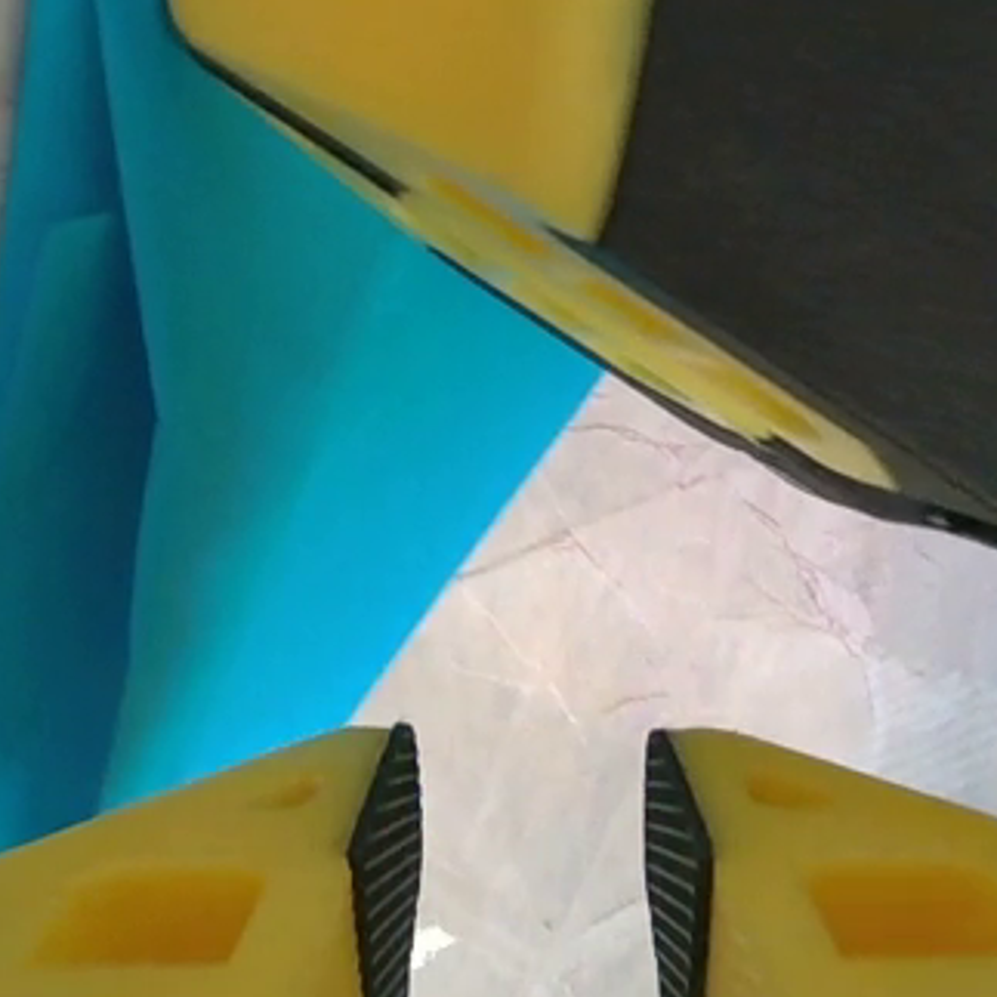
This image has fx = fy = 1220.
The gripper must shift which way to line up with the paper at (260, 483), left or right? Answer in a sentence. Measured against the claw, the paper at (260, 483) lies left.
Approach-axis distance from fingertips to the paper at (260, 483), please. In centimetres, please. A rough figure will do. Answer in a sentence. Along where the gripper points, the separation between its tips and the paper at (260, 483) is 3cm.
